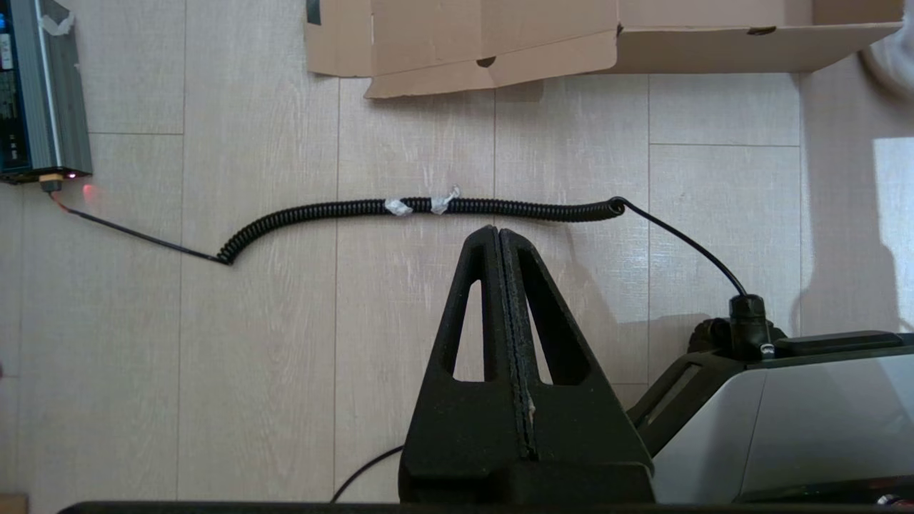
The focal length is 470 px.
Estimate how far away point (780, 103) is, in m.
0.613
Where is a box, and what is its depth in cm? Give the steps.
Pixel: (433, 47)
Endpoints: (307, 48), (860, 48)
Size in the image = 860 - 307 = 553 px
Physical size: about 67.7 cm
Depth = focal length * physical size / size in the image = 470 * 67.7 / 553 = 57.5 cm
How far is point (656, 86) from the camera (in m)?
0.614
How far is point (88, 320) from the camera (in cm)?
61.1
